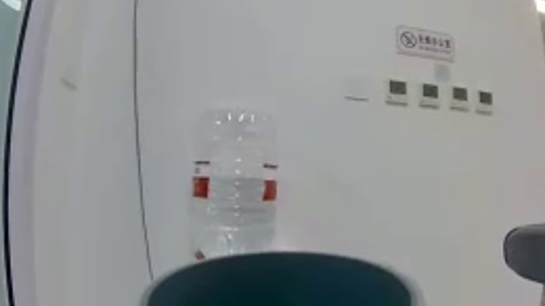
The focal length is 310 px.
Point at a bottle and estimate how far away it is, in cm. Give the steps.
Pixel: (231, 204)
Edges: (191, 184), (275, 184)
Size in pixels = 275 − 191 = 84 px
Real size ≈ 23.3 cm
Distance from the camera = focal length × real size / size in pixels = 310 × 23.3 / 84 = 86.0 cm
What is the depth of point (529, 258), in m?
0.12
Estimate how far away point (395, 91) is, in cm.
114.7
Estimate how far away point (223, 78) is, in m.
1.08
